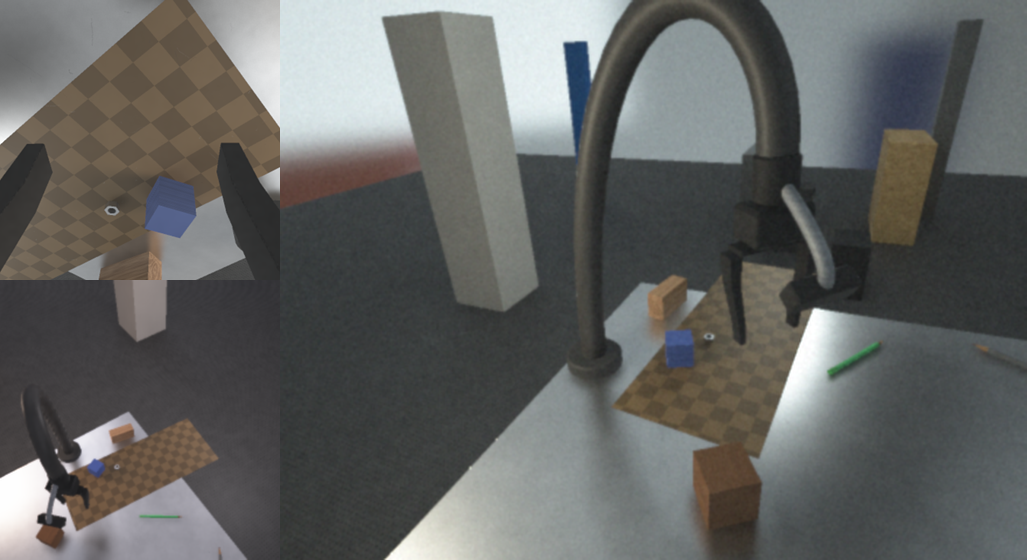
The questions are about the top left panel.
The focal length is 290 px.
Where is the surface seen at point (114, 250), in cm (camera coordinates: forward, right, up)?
(42.8, -3.5, -15.8)

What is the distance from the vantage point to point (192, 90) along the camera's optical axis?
0.264 metres

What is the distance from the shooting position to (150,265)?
41.0 centimetres

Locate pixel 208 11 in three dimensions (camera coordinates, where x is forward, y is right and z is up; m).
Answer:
(0.222, 0.054, 0.101)

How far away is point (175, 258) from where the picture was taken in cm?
43.0

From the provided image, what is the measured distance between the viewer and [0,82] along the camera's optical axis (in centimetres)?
27.4

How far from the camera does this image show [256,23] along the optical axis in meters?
0.224

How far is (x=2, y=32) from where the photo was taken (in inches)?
9.65

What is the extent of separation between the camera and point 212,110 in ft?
0.904

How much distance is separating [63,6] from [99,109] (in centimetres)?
9.7

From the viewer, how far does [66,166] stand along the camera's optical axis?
0.334 m

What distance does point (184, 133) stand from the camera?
0.965 feet

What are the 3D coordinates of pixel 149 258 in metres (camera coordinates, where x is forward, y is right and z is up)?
(0.416, 0.014, -0.165)

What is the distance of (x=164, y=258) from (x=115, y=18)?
1.117 feet

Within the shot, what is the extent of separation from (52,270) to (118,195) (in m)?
0.210
